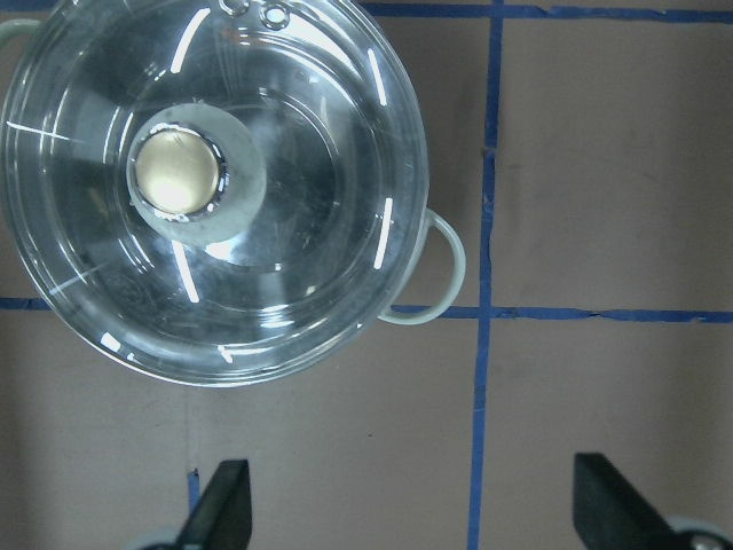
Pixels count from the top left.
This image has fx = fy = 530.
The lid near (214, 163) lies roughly 16.0 cm from the fingertips.
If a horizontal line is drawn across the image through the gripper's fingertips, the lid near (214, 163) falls above it.
